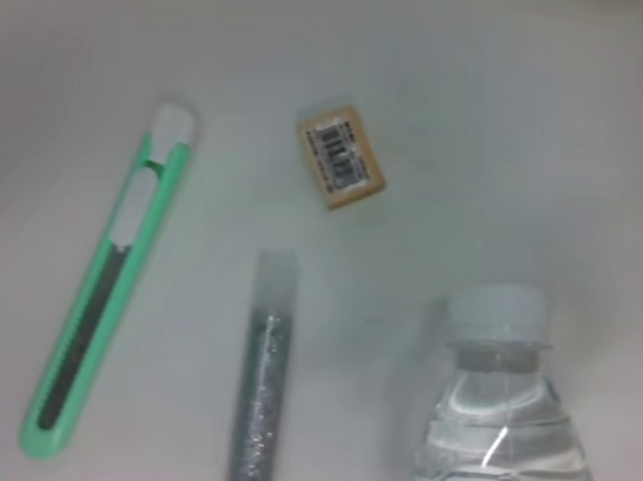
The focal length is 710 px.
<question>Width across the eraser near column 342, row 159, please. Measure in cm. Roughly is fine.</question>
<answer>Around 2 centimetres across.</answer>
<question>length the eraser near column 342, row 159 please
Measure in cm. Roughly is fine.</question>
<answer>close to 3 centimetres</answer>
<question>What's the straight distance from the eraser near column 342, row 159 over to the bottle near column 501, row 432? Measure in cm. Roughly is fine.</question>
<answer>I'd say 10 centimetres.</answer>
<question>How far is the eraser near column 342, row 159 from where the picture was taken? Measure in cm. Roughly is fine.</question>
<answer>The eraser near column 342, row 159 sits about 24 centimetres away.</answer>
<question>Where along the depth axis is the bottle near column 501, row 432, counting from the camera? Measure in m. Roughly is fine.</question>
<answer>Roughly 0.23 metres.</answer>
